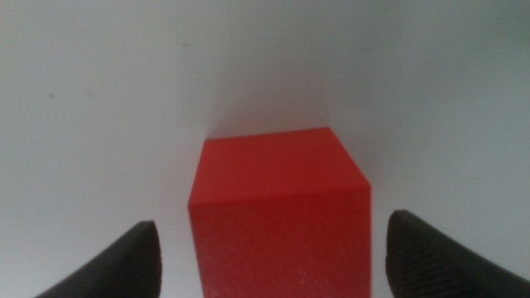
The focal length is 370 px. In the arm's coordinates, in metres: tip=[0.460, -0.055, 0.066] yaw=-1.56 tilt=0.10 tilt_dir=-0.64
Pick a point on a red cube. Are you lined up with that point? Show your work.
Red cube: pixel (280, 211)
Where the gripper would land: (280, 240)
Offset right in the picture ~ -0.001 m
Offset up in the picture ~ 0.018 m
Picture right, in the arm's axes = (cos(yaw), sin(yaw)) = (cos(-1.56), sin(-1.56)) = (0.011, -1.000)
Picture up, in the arm's axes = (-sin(yaw), cos(yaw)) = (1.000, 0.011)
Move = offset right * picture right + offset up * picture up = -0.001 * (0.011, -1.000) + 0.018 * (1.000, 0.011) = (0.018, 0.001) m
Goal = tip + move = (0.460, -0.055) + (0.018, 0.001) = (0.478, -0.054) m
Distance to move = sqrt(0.018**2 + 0.001**2) = 0.018 m
Lined up (within 0.02 m)? 0.018 < 0.02, so yes
